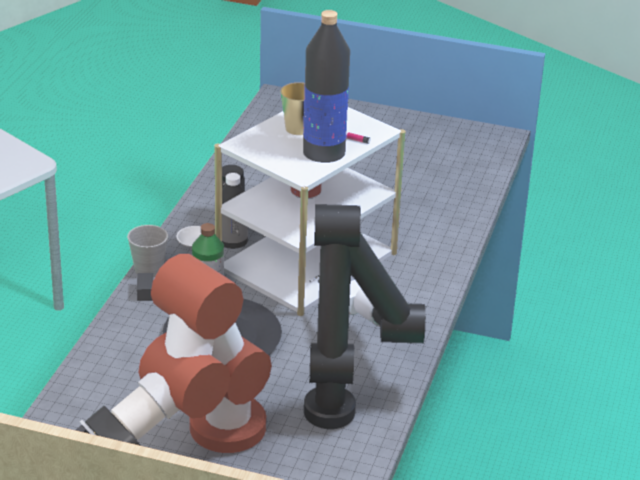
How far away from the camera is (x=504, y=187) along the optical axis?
381.9 cm

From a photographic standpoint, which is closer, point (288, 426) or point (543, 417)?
point (288, 426)

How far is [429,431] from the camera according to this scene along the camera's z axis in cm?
408.6

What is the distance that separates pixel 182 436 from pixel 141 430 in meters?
0.257

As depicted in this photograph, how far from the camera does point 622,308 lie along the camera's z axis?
455.1 centimetres

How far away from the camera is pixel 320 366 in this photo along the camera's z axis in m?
3.007

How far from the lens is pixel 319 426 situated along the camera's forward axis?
3.070 m

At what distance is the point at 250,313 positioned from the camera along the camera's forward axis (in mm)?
3357

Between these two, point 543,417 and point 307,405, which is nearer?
point 307,405

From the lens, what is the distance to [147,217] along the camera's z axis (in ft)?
15.953

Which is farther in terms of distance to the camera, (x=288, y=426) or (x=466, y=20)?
(x=466, y=20)

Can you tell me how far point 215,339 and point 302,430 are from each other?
0.318 m

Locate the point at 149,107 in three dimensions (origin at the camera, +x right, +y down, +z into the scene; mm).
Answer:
(-569, -442, 5420)

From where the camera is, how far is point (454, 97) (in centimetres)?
406.1

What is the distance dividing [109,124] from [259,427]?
2.477m

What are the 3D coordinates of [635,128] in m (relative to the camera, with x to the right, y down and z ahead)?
(1.050, -0.371, 5.405)

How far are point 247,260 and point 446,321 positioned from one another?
0.460m
